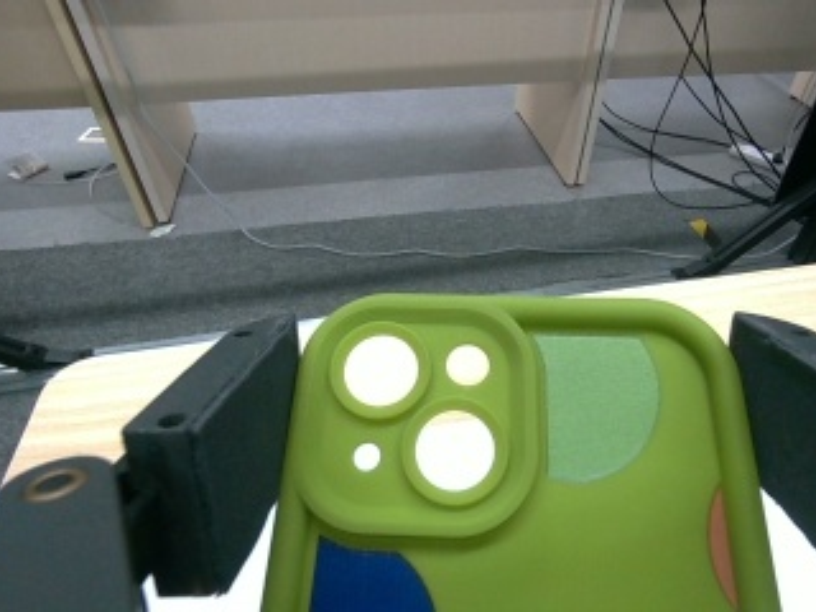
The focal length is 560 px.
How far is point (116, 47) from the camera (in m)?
1.198
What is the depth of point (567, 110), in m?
1.588
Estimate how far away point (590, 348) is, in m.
0.092
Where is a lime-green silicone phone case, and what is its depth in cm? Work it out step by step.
Location: (521, 470)
Edge pixels: (286, 453), (750, 453)
Size in the image = 750 - 286 = 464 px
True size ≈ 7.3 cm
Distance from the camera = focal length * true size / size in the image = 560 * 7.3 / 464 = 8.8 cm
